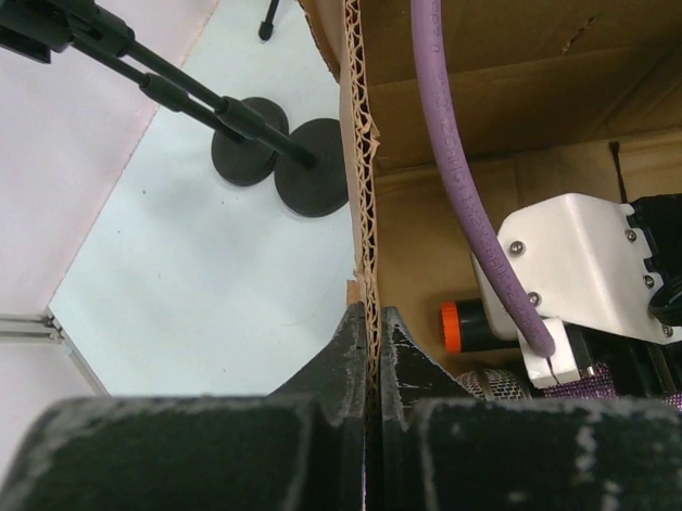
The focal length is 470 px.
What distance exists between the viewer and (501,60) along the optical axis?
20.4 centimetres

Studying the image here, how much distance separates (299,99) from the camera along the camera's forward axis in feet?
1.822

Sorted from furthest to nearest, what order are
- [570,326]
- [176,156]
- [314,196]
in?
1. [176,156]
2. [314,196]
3. [570,326]

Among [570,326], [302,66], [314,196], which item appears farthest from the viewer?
[302,66]

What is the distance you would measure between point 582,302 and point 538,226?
0.031 m

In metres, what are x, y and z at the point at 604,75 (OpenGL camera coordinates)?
(0.133, 0.091, -0.224)

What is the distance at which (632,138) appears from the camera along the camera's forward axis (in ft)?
1.009

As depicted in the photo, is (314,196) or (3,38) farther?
(314,196)

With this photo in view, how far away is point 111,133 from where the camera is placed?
688 millimetres

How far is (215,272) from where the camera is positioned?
574 millimetres

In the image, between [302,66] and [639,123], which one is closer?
[639,123]

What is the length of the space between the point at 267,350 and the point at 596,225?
0.407m

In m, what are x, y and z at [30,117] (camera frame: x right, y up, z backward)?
(-0.383, 0.172, -0.611)

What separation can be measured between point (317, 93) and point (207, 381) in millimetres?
353

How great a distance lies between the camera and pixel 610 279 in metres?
0.156

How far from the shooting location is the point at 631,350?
173mm

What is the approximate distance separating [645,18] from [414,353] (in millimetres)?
180

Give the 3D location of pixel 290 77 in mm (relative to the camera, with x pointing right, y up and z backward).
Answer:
(-60, 215, -568)

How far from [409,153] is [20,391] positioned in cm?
61.9

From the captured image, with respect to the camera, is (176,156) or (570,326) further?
(176,156)

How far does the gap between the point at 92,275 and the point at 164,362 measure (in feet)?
0.659

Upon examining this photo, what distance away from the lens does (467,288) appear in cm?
32.6

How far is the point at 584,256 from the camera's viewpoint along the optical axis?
0.155 m
